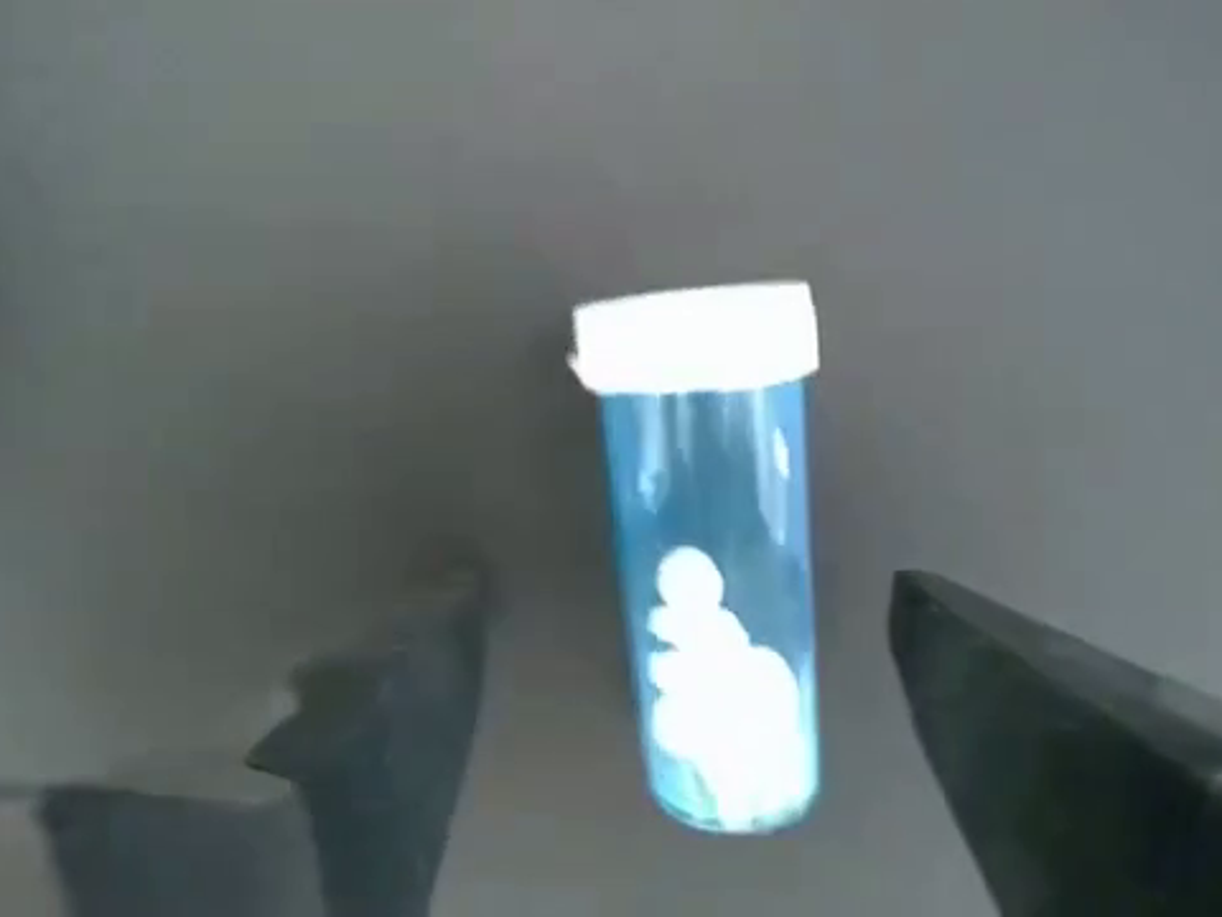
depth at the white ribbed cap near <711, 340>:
8.6 cm.
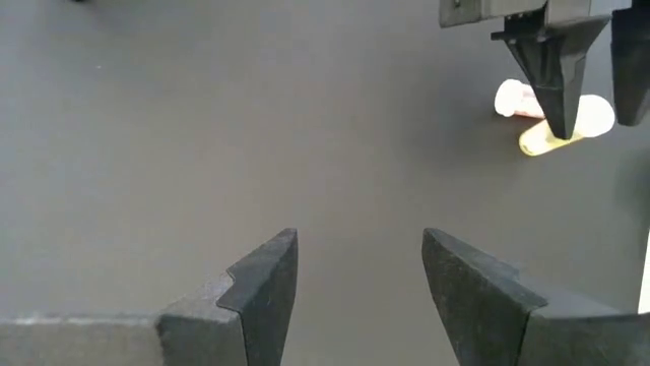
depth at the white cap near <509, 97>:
25.9 cm.
